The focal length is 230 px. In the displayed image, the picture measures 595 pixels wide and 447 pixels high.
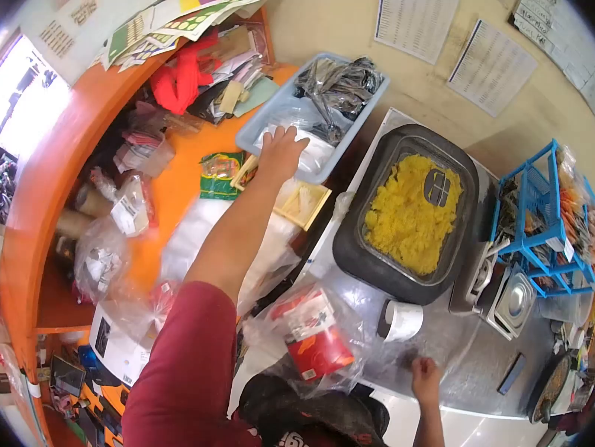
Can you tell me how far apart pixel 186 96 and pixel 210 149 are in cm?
25.3

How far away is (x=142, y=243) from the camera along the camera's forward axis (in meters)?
0.615

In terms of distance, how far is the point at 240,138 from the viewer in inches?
23.77

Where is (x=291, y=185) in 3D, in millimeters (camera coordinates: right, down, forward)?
(-15, -96, 578)

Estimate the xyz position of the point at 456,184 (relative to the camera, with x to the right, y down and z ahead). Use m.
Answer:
(0.469, -0.114, 0.549)

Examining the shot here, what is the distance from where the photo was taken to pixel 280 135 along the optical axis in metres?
0.473

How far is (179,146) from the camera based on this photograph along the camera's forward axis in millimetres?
706

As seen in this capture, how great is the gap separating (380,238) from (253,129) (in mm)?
453

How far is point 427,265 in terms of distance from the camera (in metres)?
0.505

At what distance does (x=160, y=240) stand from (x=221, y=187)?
10.97 inches

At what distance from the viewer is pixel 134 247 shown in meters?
0.603

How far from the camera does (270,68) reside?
0.794 meters

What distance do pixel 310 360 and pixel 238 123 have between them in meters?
0.744

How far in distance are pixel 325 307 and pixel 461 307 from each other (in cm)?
44.6

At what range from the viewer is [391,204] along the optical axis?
0.548 meters

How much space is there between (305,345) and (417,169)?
0.535 m

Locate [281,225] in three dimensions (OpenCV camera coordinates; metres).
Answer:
(-0.042, 0.005, 0.586)

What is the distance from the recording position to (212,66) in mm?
560
